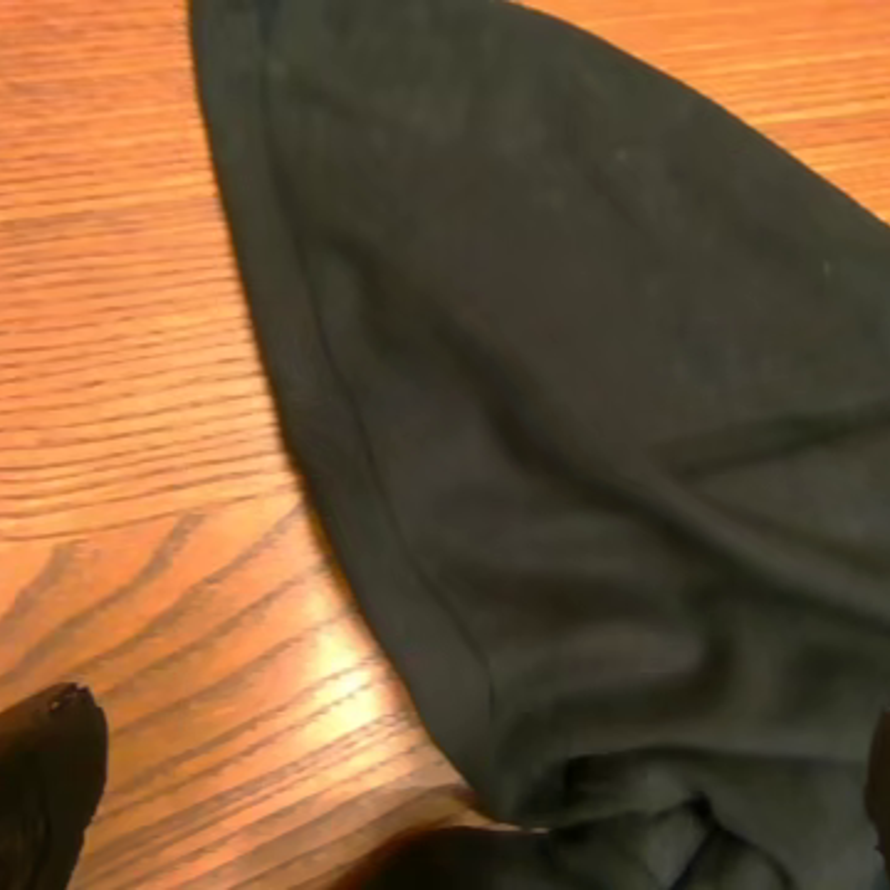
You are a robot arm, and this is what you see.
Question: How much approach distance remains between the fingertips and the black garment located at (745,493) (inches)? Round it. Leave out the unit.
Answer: 5

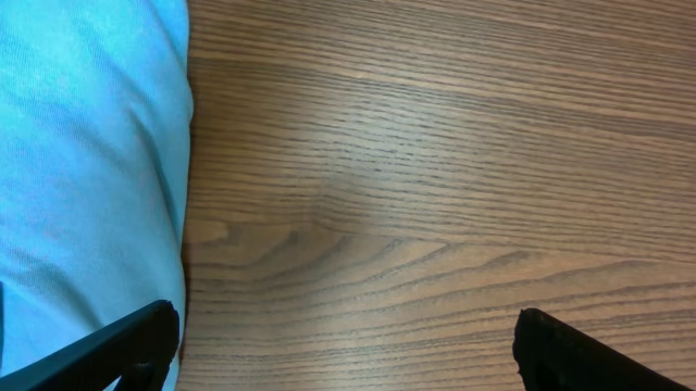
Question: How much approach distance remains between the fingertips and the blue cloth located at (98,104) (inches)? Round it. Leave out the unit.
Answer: 4

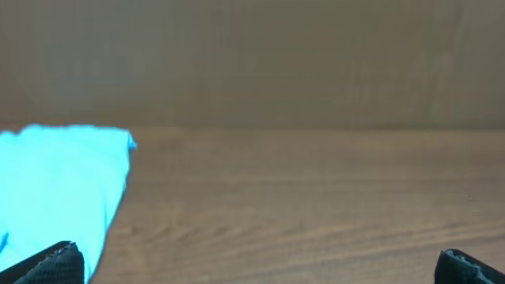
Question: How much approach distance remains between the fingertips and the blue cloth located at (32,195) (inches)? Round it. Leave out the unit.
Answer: 10

